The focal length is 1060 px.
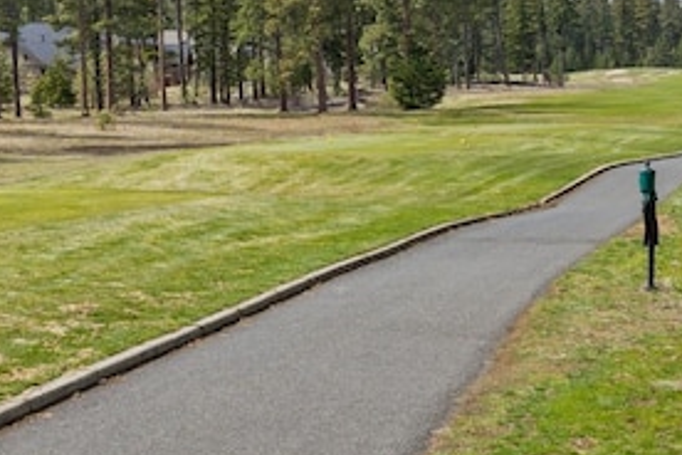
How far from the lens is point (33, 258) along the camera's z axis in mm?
17040

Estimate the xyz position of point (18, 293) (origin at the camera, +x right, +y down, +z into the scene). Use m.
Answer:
(-4.16, 0.84, 14.41)

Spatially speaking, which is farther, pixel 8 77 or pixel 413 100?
pixel 8 77

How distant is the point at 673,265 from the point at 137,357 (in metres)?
8.55

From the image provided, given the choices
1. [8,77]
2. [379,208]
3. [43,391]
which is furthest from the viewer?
[8,77]

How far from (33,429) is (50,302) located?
459 centimetres

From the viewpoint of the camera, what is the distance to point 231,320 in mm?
13271

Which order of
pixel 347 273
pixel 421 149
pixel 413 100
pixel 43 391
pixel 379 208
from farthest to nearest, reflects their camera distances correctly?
pixel 413 100, pixel 421 149, pixel 379 208, pixel 347 273, pixel 43 391

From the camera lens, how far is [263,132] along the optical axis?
54.9m

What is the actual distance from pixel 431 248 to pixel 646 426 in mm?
10062

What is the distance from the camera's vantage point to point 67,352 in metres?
11.7

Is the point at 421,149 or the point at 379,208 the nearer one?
the point at 379,208

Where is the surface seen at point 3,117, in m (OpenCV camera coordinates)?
(-18.84, -6.26, 62.13)

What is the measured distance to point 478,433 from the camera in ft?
28.9

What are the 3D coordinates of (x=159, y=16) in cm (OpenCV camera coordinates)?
(-1225, -1444, 7366)

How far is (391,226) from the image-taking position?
2081cm

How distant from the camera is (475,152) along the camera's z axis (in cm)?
3555

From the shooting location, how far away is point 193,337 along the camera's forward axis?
12511 millimetres

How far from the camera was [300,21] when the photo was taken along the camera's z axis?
5989cm

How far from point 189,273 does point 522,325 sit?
555 cm

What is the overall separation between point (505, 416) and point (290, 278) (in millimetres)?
6776

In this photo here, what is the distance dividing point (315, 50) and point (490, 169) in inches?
1255
